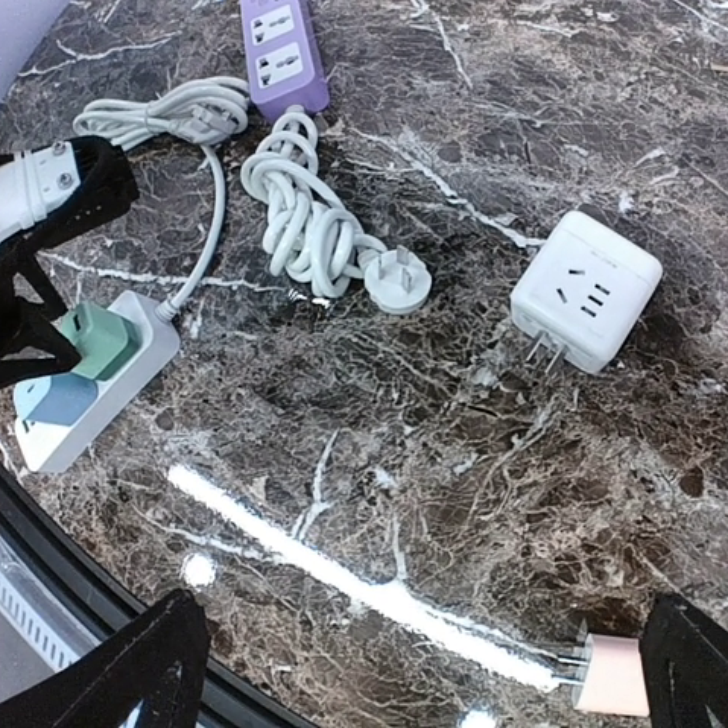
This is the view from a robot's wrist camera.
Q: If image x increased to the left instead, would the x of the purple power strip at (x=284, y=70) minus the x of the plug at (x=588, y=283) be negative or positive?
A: positive
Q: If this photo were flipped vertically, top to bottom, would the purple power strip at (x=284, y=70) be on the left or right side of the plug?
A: left
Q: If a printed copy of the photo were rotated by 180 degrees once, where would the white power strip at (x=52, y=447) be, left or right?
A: right
